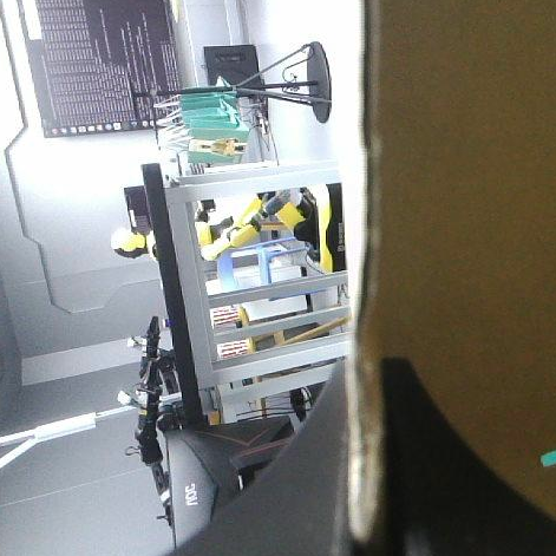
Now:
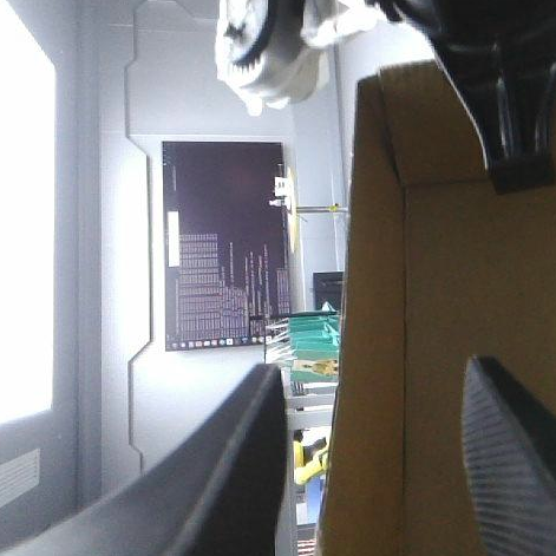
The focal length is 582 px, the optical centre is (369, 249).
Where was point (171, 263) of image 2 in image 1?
[32, 36]
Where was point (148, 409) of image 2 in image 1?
[35, 199]
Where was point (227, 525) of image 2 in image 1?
on the gripper
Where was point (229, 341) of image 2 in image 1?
[117, 126]
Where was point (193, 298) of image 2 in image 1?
[65, 77]
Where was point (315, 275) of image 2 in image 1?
[206, 49]
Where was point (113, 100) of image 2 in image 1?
out of view
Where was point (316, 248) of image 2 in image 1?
[204, 17]
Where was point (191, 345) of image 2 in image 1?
[74, 130]
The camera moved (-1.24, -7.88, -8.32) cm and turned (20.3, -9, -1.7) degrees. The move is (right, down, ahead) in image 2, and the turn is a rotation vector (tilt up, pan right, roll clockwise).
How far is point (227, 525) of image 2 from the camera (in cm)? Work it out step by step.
In image 1: it moves with the camera, so can't triangulate
Depth by eye ≈ 7.6 cm
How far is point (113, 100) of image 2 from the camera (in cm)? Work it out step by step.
In image 1: out of view, so can't triangulate
Depth by eye ≈ 383.3 cm
